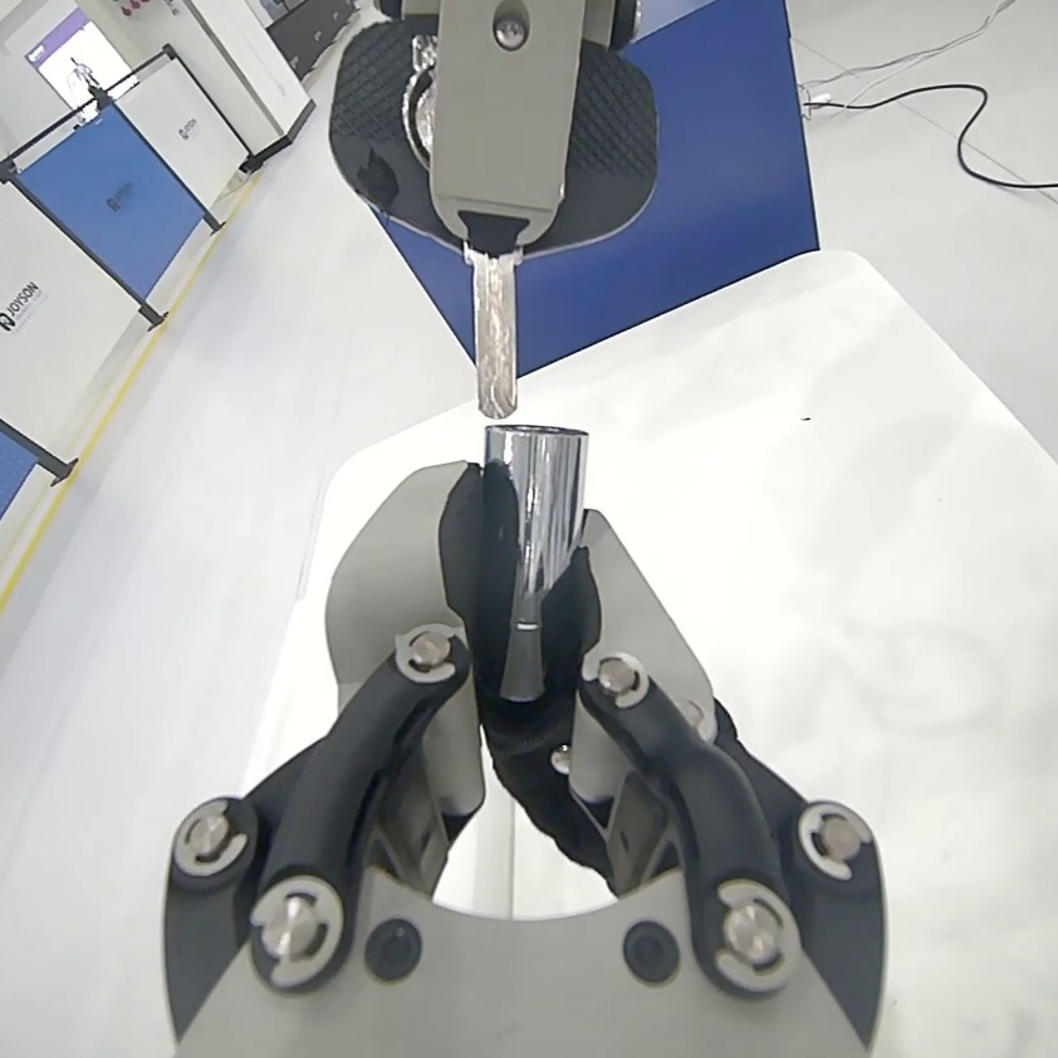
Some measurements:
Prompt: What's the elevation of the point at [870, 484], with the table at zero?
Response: Its height is 0.0 inches.

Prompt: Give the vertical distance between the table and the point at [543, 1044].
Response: Its height is 11.7 inches.

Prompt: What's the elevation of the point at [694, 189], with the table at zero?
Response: It's 3.4 inches up.

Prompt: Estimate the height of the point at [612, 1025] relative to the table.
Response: It's 11.6 inches up.

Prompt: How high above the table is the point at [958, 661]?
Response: Its height is 0.0 inches.

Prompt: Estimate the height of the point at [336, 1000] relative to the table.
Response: Its height is 12.0 inches.

